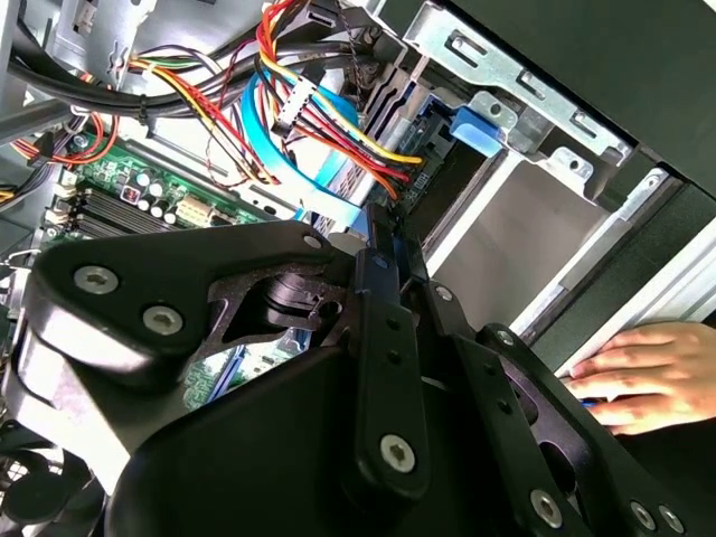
(1) From where the camera sits, does point (620, 379) lie nearer than point (417, 120)?
Solution: nope
(2) Ranking point (375, 445) and point (575, 429) by distance from the camera, which comes out farther?
Solution: point (575, 429)
(3) What depth would a depth sensor at the camera report for point (351, 99), in inches?
Solution: 9.9
(4) What's the z-distance of point (531, 114) from the camera, in inches?
Solution: 5.9
(5) How far off is point (597, 383) from whoever took this picture, in inches?
Solution: 15.2
(6) I'd like to know the distance between point (620, 379) and point (531, 114). Give it in inches.
Solution: 12.6
(7) Find the real distance, not the image one, between point (575, 429) and point (597, 383). Give it in inches.
Solution: 13.4
(8) How far does point (375, 445) sit from point (417, 120), in inches?
Solution: 4.8
